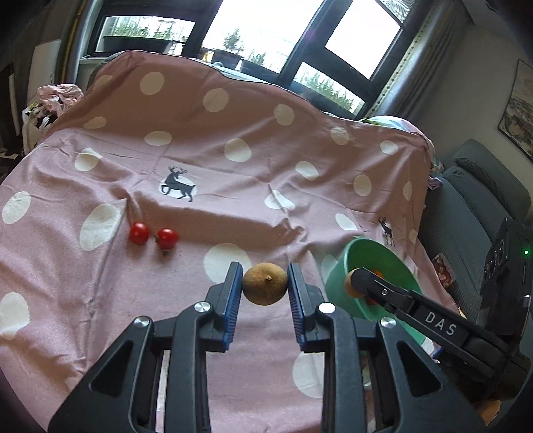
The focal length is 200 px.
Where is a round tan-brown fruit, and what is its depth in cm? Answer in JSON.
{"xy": [265, 288], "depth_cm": 10.4}
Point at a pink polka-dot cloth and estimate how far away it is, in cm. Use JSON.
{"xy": [233, 133], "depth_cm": 46.8}
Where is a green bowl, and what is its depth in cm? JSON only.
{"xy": [336, 283], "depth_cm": 24.7}
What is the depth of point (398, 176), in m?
0.566
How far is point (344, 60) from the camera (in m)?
0.954
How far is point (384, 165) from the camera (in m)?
0.580
